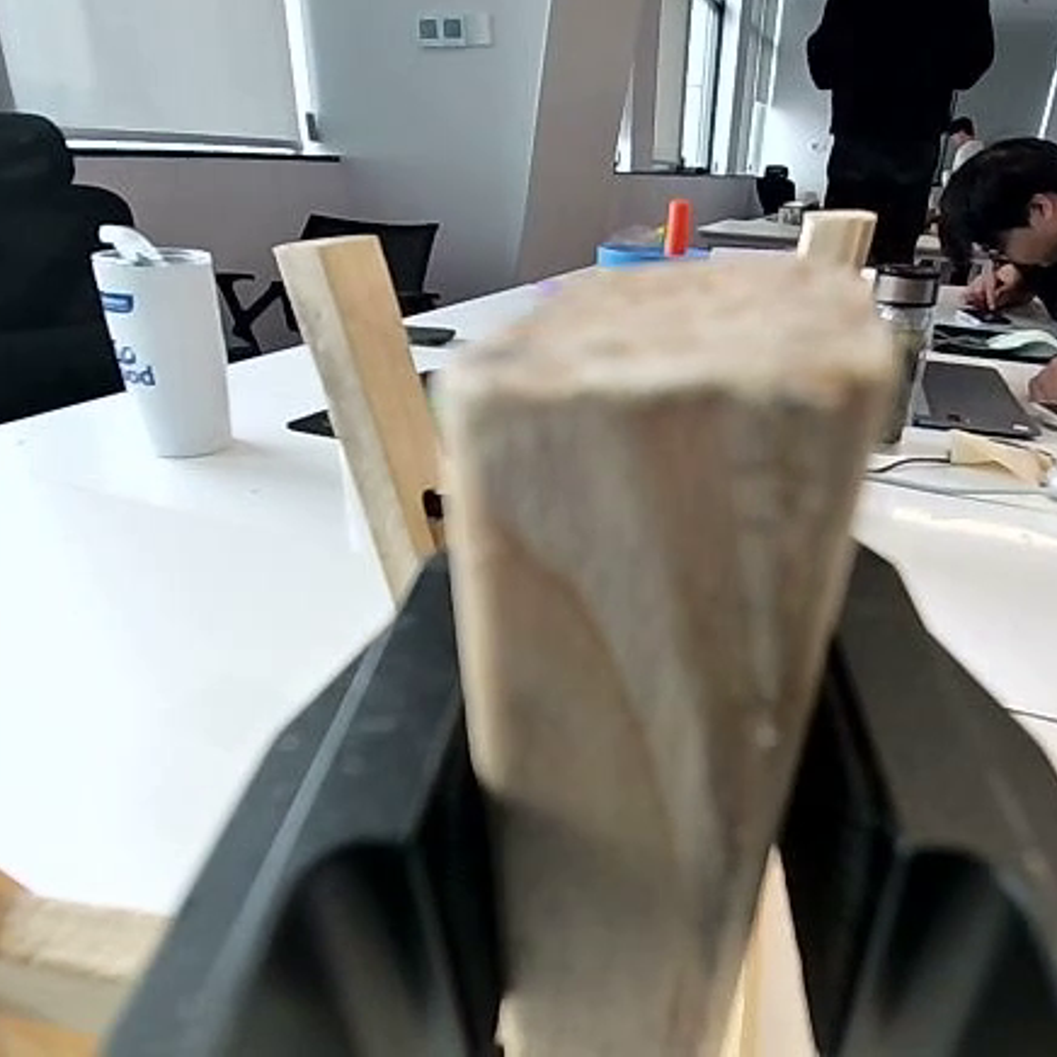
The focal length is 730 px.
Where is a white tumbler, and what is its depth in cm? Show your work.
Location: (161, 304)
Edges: (152, 261), (181, 457)
Span in pixels = sqrt((181 - 152)^2 + (457 - 261)^2) = 198 px
Actual span: about 16.6 cm
Depth = focal length * actual span / span in pixels = 730 * 16.6 / 198 = 61.2 cm
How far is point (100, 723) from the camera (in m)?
0.351
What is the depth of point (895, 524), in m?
0.612
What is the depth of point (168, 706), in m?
0.365
